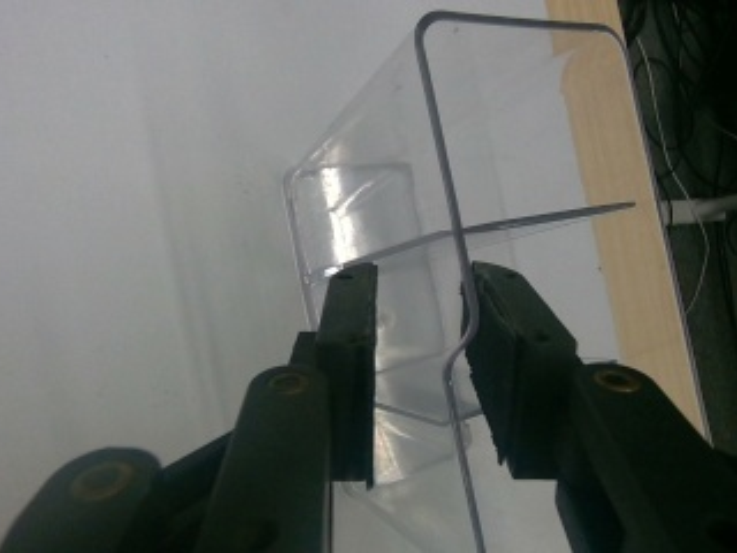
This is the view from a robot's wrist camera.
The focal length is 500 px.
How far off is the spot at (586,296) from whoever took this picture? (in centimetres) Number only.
25.9
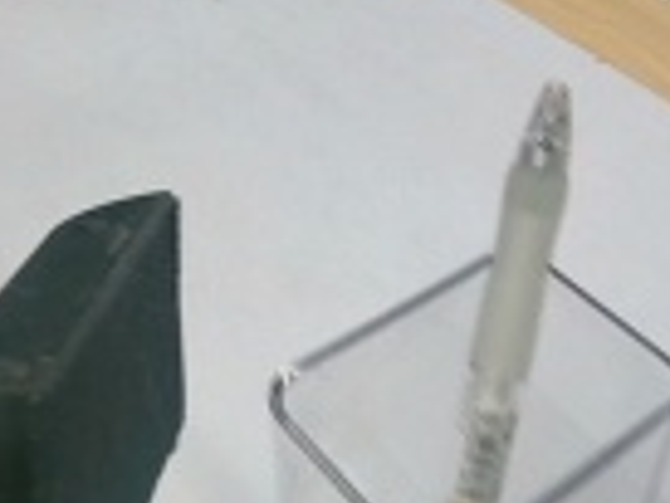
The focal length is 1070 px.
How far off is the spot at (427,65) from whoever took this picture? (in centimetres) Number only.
43.6
